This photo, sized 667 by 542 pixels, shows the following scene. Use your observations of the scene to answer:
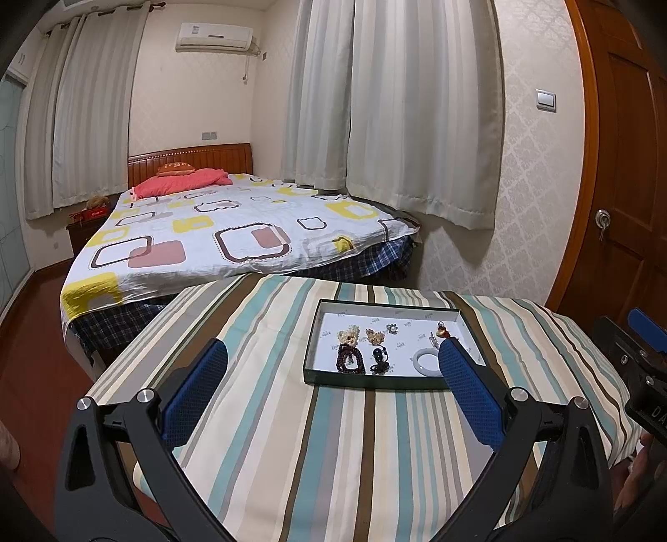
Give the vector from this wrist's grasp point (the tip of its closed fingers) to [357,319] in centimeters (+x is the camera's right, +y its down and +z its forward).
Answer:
(5.0, 7.4, 42.1)

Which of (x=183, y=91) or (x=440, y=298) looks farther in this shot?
(x=183, y=91)

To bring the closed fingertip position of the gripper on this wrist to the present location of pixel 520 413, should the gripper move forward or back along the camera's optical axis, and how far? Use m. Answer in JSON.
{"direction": "back", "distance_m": 0.077}

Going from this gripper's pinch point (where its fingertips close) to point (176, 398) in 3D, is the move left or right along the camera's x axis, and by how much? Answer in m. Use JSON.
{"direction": "left", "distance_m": 0.052}

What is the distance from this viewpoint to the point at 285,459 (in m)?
0.259

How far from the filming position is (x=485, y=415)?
0.217 feet

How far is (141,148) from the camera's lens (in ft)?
5.884

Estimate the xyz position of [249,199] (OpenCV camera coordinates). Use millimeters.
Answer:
(-489, -404, 1406)

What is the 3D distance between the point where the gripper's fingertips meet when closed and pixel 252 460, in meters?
0.262

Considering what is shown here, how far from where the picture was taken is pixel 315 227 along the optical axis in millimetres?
1031

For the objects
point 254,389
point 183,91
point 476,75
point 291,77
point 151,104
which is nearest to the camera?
point 254,389

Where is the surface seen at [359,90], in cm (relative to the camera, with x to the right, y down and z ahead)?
(13.3, -94.7, 112.3)

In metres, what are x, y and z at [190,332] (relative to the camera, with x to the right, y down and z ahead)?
(-0.300, 0.131, 0.466)

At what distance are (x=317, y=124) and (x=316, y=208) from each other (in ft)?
2.150

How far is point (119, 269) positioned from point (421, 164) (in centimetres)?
121.8

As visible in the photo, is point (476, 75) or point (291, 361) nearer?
point (291, 361)

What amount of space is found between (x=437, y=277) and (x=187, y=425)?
1.285 m

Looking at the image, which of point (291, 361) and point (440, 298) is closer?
point (291, 361)

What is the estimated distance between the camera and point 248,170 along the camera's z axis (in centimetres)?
260.4

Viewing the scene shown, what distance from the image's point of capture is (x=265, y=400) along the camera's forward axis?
0.343m

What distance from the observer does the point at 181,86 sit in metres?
1.770

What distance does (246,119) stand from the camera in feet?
7.998

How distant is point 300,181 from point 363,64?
2.957 feet

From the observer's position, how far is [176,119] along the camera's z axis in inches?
75.45

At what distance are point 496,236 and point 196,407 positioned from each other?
1.141m

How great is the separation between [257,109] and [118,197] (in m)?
1.713

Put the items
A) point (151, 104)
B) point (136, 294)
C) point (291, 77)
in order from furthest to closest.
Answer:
1. point (151, 104)
2. point (291, 77)
3. point (136, 294)
